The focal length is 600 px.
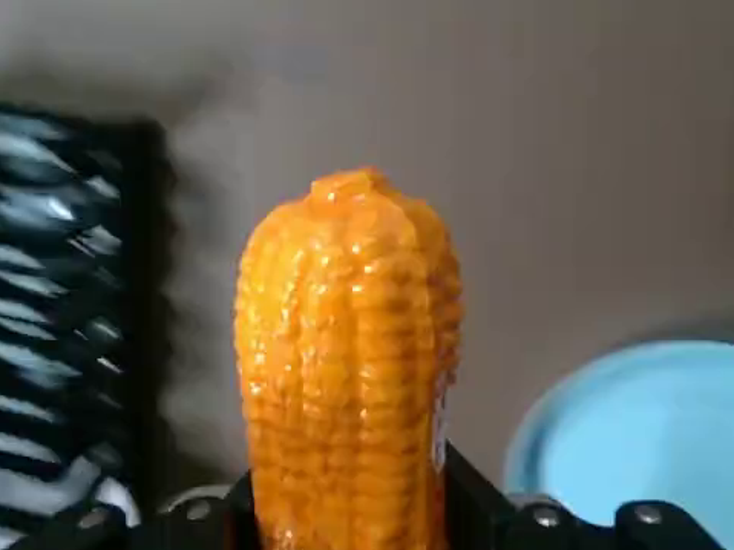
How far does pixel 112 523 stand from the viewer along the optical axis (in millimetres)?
105

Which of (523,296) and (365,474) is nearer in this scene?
(365,474)

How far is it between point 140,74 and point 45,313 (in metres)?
0.14

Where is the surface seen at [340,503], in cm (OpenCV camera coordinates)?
(-0.4, 4.0, 10.6)

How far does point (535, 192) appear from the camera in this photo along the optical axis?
0.949ft

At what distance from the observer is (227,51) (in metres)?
0.30

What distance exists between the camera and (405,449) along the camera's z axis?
0.10 meters

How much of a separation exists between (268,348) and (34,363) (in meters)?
0.30

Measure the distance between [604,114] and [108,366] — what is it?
0.30 metres

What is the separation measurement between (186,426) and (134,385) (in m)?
0.05

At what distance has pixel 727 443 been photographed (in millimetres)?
308

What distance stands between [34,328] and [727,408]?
0.38 m

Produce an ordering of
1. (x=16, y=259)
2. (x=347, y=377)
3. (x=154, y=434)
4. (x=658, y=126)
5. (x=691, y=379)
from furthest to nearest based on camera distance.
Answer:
(x=154, y=434), (x=16, y=259), (x=691, y=379), (x=658, y=126), (x=347, y=377)

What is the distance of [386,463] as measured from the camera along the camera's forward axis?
0.342 ft

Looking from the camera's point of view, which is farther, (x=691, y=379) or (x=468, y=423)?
(x=468, y=423)

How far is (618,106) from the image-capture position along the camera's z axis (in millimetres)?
267

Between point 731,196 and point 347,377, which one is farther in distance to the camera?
point 731,196

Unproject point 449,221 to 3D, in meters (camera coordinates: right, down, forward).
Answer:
(0.043, -0.028, 0.304)

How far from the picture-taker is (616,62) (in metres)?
0.26

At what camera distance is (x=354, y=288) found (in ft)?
0.33

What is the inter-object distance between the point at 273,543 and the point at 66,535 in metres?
0.04

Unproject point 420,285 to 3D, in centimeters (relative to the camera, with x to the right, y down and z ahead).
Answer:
(0.9, 0.2, 10.3)

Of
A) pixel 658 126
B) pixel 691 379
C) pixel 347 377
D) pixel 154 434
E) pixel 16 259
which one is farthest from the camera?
pixel 154 434
